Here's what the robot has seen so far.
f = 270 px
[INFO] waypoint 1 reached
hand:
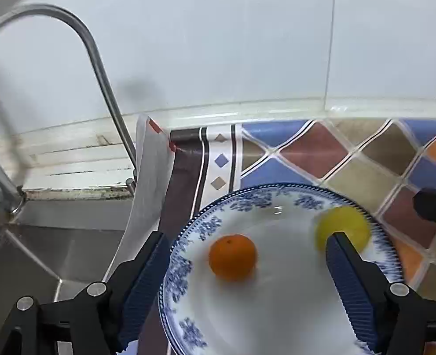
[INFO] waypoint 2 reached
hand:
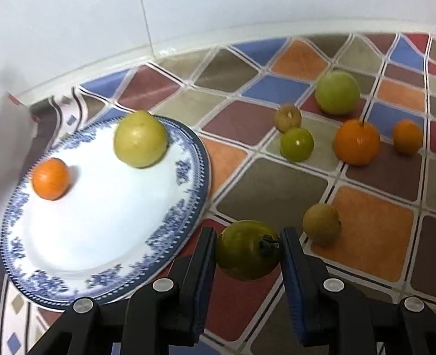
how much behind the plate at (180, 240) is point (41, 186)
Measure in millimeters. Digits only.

41

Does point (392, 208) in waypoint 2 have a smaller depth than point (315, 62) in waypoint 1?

Yes.

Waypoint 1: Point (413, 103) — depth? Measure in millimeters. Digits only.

300

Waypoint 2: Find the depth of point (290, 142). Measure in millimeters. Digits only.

220

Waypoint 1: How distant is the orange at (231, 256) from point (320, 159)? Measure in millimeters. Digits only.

181

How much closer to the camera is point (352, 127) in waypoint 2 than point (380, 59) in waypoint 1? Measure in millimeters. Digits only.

62

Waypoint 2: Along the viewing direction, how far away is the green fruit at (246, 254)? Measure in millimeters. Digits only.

105

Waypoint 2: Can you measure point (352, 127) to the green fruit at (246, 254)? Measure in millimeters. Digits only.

157

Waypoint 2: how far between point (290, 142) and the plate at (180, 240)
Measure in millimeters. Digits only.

121

